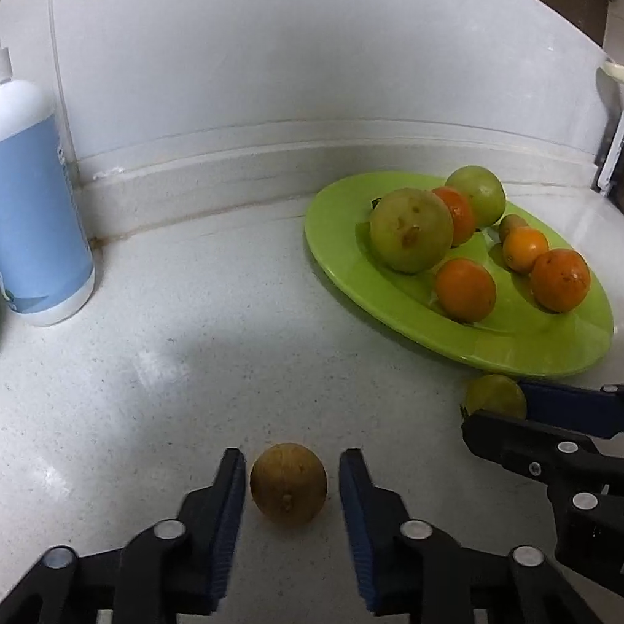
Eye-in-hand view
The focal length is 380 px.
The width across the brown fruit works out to 2.7 cm.
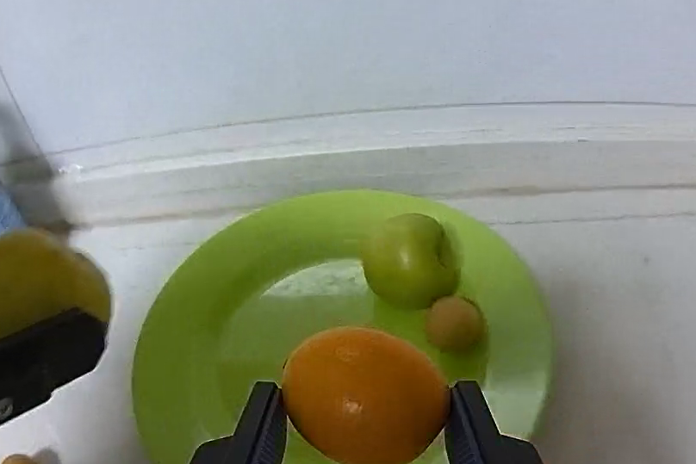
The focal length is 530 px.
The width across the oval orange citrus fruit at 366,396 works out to 3.7 cm.
